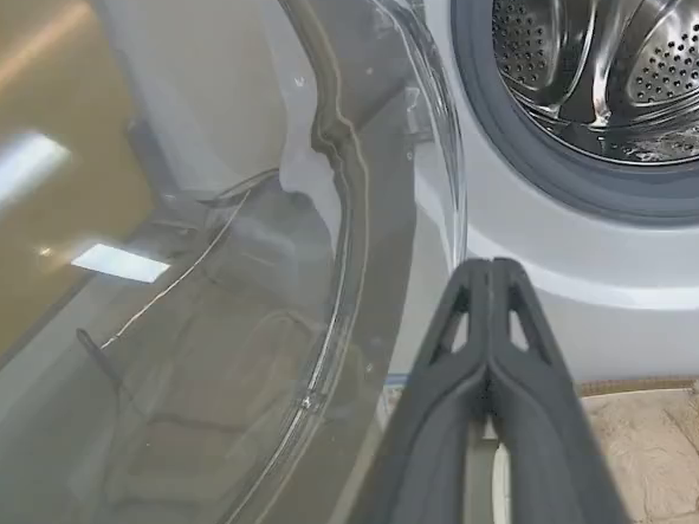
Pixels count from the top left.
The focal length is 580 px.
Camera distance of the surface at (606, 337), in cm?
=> 51.1 cm
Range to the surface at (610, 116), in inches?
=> 29.4 in
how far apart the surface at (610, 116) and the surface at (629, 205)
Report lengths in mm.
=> 366 mm
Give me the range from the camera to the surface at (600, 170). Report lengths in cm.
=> 45.6 cm
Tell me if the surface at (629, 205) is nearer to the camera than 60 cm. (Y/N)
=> Y
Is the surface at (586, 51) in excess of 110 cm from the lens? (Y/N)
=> N
